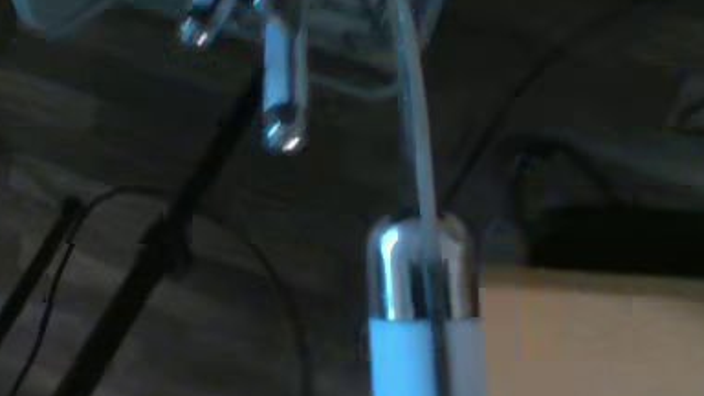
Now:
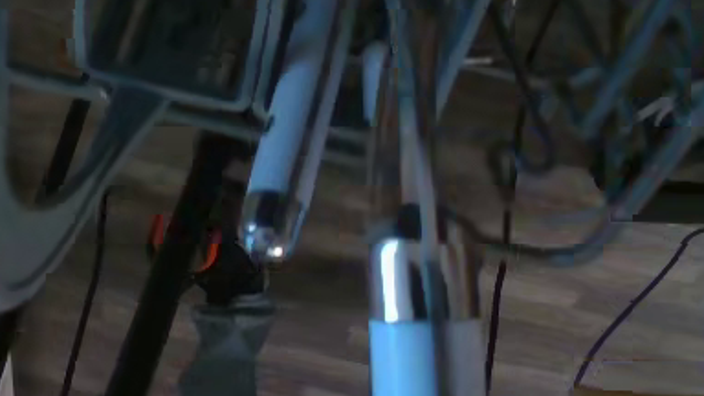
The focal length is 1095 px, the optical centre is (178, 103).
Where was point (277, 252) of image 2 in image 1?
[204, 36]
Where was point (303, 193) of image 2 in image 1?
[218, 15]
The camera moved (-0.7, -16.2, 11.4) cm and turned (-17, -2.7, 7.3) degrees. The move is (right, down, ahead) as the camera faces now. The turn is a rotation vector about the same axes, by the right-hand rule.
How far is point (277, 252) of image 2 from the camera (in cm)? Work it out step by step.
Match in image 1: (204, 36)
Lens distortion: small
Without the rotation = (204, 36) rotated by (17, 2.7, -7.3) degrees = (228, -313)
Parallax in y = -313 - 252 = -565 px
Pixels from centre = -313 - 103 = -416 px
Depth = (focal length * move down - pixels from centre * move ahead) / parallax = (1095 * (-16.2) - (-416) * 11.4) / (-565) = (-17739 - (-4742.4)) / (-565) = -12996.6 / (-565) = 23.0 cm
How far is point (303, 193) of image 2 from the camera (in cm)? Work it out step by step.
Match in image 1: (218, 15)
Lens distortion: small
Without the rotation = (218, 15) rotated by (17, 2.7, -7.3) degrees = (241, -339)
Parallax in y = -339 - 193 = -532 px
Pixels from centre = -339 - 103 = -442 px
Depth = (focal length * move down - pixels from centre * move ahead) / parallax = (1095 * (-16.2) - (-442) * 11.4) / (-532) = (-17739 - (-5038.8)) / (-532) = -12700.2 / (-532) = 23.9 cm
